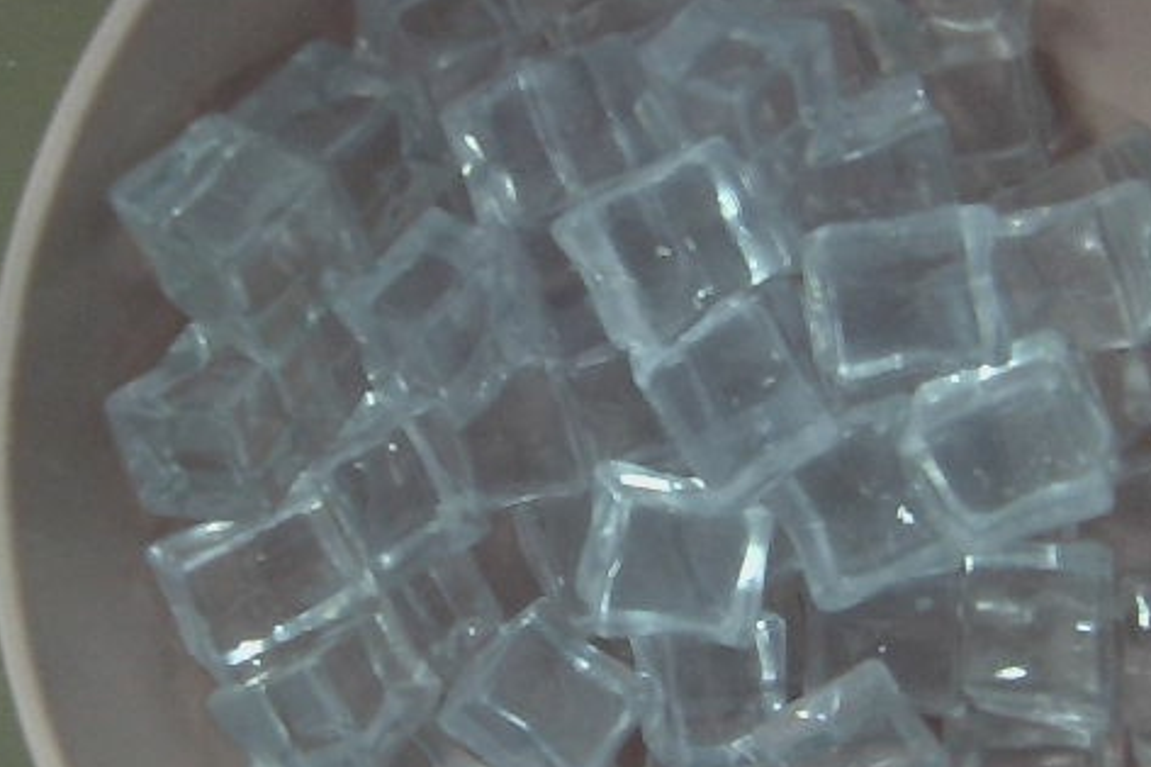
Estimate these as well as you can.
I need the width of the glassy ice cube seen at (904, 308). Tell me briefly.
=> roughly 27 mm
